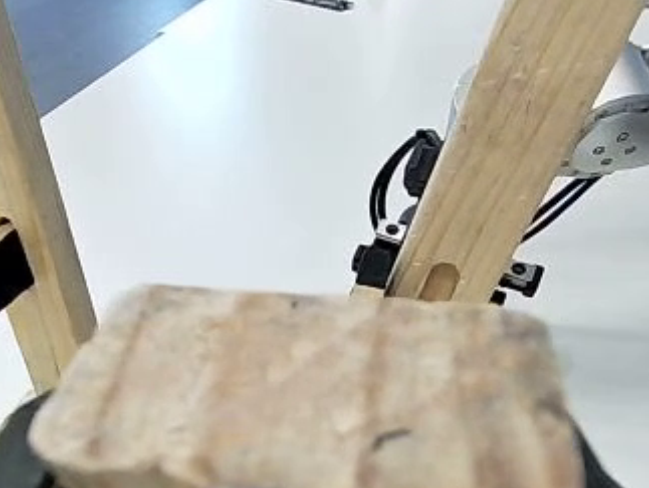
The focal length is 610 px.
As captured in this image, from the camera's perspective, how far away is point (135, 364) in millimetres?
60

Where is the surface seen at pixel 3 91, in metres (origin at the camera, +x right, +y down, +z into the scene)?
(-0.102, -0.047, 0.202)

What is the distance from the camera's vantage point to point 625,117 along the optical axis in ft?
1.09

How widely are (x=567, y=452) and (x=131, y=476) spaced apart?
4.1cm

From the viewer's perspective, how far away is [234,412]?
0.180ft

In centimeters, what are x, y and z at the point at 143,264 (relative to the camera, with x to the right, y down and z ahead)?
(-14.0, 1.6, 47.2)

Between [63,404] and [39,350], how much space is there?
21.6 cm

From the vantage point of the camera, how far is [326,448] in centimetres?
5.2

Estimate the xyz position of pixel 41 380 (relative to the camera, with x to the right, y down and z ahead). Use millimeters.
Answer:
(-122, 59, 254)

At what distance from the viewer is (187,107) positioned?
0.73 m

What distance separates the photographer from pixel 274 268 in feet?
1.53

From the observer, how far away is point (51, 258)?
0.756 feet

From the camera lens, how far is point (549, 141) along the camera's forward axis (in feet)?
0.66

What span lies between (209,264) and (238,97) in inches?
13.45

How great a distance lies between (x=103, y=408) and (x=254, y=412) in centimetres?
1.5

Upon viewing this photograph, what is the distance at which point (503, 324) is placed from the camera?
0.06m

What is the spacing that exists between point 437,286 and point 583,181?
7.23 inches
